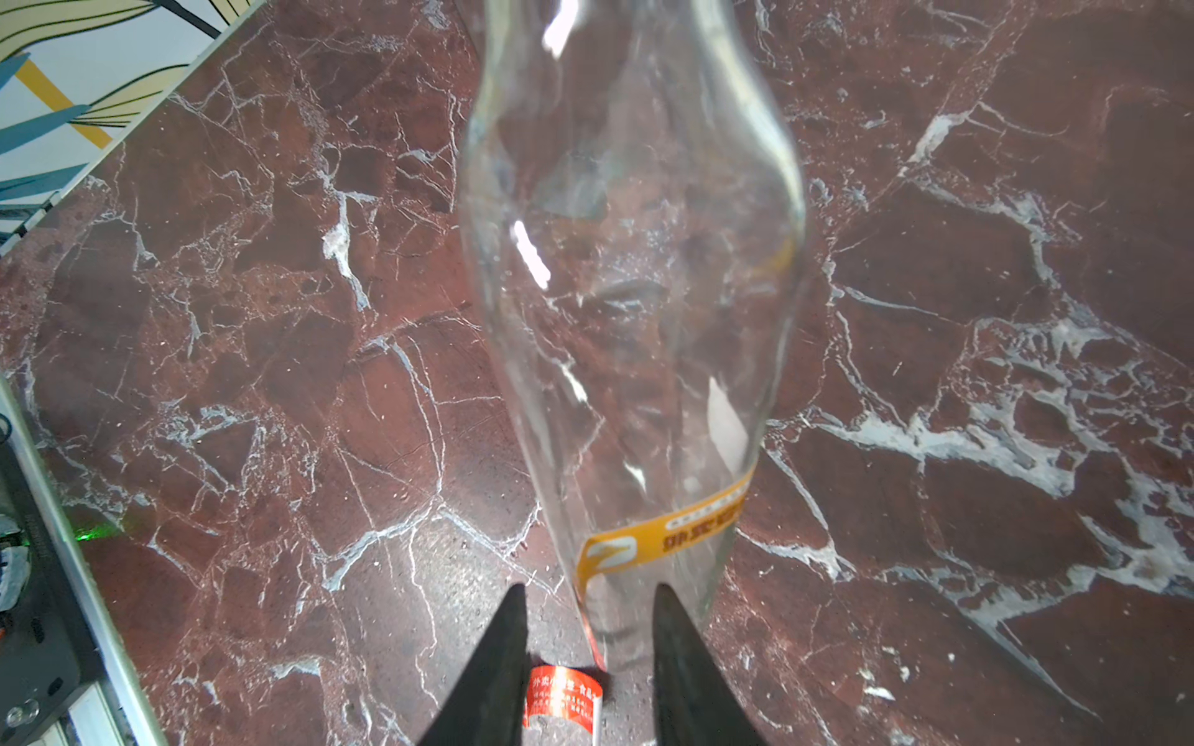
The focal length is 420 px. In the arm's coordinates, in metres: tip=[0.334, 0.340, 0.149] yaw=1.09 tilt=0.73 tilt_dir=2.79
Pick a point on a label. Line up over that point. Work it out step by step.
Label: at (566, 692)
Where the gripper would land: (618, 539)
Gap right in the image: about -0.028 m
Gap up in the image: about -0.070 m
Image right, in the arm's axes = (cos(yaw), sin(yaw)) = (cos(1.09), sin(1.09)) = (0.462, 0.887)
Image up, in the arm's axes = (-sin(yaw), cos(yaw)) = (-0.887, 0.462)
Move = gap right * image right + gap up * image up = -0.028 * (0.462, 0.887) + (-0.070) * (-0.887, 0.462) = (0.049, -0.057) m
Target = tip + move = (0.334, 0.340) + (0.049, -0.057) = (0.383, 0.283) m
Distance to move = sqrt(0.049^2 + (-0.057)^2) = 0.075 m
Lined up already (within 0.02 m)? 0.075 >= 0.02, so no
